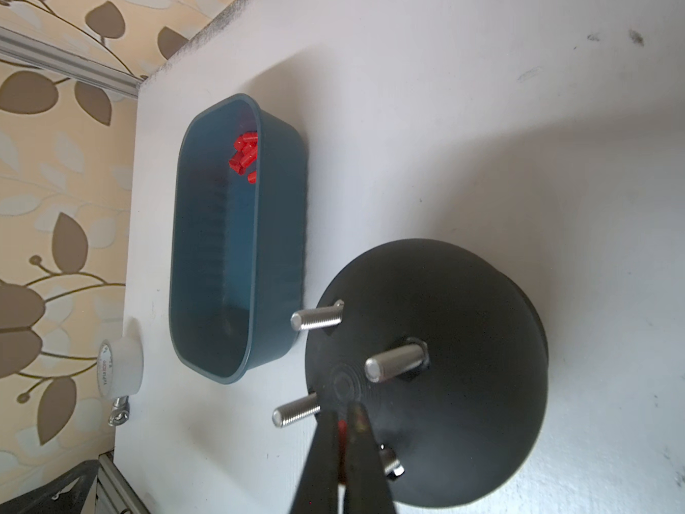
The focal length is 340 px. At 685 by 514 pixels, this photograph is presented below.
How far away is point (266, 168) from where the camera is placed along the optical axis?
0.288 metres

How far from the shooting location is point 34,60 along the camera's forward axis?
605 mm

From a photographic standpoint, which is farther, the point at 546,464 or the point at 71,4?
the point at 71,4

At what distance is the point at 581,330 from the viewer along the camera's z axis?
19.1 centimetres

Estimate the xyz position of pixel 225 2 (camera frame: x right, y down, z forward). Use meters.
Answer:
(-0.171, -0.346, 0.472)

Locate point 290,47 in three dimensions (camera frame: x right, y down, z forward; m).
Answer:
(-0.057, -0.214, 0.359)

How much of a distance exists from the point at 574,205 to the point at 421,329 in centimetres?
12.6

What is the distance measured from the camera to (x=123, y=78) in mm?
696

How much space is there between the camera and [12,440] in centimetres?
62.5

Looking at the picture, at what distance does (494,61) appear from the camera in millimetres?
221

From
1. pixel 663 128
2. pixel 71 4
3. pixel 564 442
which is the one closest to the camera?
pixel 663 128

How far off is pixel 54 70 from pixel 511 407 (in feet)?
2.926

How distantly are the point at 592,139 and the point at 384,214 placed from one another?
138mm

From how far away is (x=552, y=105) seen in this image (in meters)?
0.199

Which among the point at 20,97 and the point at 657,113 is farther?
the point at 20,97

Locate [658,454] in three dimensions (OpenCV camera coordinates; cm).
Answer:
(15.1, 8.7, 17.2)

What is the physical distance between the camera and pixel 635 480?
0.178 metres

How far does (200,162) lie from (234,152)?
0.041 meters

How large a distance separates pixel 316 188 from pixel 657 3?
25.1 centimetres

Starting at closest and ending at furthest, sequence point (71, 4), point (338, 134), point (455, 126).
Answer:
1. point (455, 126)
2. point (338, 134)
3. point (71, 4)

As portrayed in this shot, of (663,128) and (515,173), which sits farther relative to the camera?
(515,173)

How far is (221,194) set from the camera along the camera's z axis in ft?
1.369

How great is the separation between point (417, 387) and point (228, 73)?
0.455 meters
